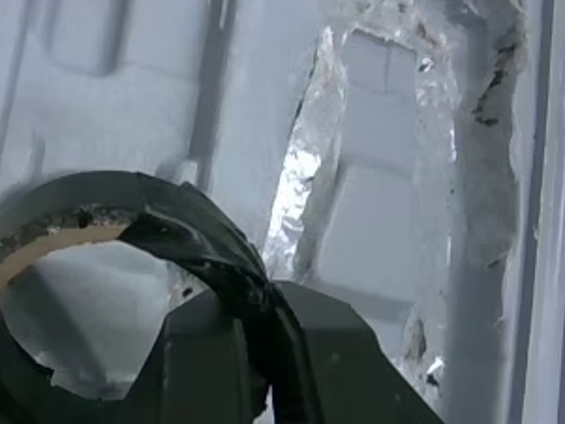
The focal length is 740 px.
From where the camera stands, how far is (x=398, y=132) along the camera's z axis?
165mm

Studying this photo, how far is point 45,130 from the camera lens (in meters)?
0.123

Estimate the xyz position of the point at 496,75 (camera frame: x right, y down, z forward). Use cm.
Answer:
(4.8, -3.1, 17.5)

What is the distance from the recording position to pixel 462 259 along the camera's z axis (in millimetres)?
168

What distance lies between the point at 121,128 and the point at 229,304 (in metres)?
0.055

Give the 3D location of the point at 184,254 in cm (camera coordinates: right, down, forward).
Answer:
(-1.2, 0.5, 8.7)

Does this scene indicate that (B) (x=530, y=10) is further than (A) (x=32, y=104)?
Yes

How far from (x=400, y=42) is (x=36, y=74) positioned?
3.25 inches

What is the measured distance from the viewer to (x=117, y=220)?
88 millimetres

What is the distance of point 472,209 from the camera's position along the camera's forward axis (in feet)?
0.559

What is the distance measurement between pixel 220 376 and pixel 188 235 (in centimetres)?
2.1

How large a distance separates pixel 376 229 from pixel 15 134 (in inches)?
3.02

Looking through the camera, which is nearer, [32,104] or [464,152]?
[32,104]

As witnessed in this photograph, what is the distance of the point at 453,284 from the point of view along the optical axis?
16.7cm

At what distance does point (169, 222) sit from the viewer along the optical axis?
0.087m

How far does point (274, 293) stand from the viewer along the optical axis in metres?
0.091

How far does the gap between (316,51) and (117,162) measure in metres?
0.048

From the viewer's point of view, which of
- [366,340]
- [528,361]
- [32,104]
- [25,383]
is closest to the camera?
[366,340]

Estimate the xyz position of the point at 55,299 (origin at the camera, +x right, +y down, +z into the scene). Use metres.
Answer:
(-0.038, 0.015, 0.120)

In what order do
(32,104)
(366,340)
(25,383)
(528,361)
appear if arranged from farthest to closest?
(528,361)
(32,104)
(25,383)
(366,340)

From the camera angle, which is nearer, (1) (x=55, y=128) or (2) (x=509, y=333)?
(1) (x=55, y=128)

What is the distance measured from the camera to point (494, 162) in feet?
0.567

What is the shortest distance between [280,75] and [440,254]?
0.053m
